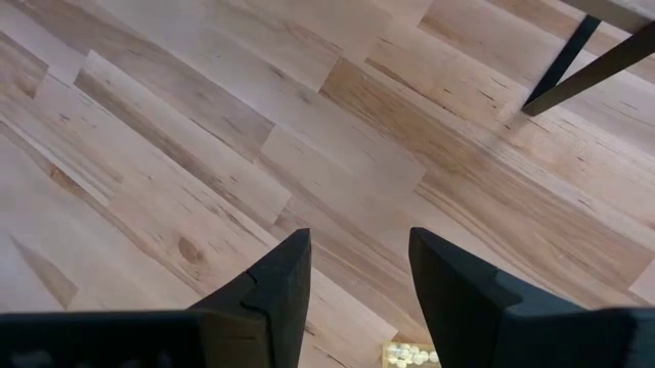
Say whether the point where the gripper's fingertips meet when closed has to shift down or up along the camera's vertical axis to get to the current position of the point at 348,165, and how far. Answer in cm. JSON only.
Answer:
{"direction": "up", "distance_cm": 3.6}

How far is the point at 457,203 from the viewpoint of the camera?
0.272 m

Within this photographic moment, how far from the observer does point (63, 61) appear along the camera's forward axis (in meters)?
0.362

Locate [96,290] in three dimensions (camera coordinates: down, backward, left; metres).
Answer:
(0.114, -0.352, 0.254)

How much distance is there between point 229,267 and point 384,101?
20.9 centimetres

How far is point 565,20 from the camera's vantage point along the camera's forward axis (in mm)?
256

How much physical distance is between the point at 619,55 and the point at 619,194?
0.159m

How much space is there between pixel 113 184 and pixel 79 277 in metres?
0.111

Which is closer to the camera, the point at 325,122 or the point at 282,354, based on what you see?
the point at 282,354

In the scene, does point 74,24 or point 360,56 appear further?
point 74,24

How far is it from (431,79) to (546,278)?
0.604 feet

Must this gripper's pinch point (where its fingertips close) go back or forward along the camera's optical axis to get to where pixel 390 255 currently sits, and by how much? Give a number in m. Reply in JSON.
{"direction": "forward", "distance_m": 0.174}

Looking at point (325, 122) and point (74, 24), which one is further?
point (74, 24)

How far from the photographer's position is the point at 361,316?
0.947ft

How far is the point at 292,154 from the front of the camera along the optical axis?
302 millimetres

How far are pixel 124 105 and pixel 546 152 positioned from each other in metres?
0.400

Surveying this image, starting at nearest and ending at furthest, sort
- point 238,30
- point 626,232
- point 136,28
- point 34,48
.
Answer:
point 626,232 < point 238,30 < point 136,28 < point 34,48

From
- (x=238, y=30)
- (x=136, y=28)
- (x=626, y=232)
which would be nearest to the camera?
(x=626, y=232)

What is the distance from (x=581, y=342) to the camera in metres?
0.042

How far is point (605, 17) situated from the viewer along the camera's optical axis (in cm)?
13.2

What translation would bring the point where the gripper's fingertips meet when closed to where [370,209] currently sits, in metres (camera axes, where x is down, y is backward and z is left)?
(0.002, -0.178, -0.021)

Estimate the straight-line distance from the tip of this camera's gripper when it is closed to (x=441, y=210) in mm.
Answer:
183

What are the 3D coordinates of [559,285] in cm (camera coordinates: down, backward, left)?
(7.9, -25.7, -17.6)

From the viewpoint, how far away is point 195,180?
0.324 metres

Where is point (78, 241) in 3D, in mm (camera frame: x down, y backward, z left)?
(62, -357, 279)

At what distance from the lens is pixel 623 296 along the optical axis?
0.249m

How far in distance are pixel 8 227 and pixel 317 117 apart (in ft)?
1.265
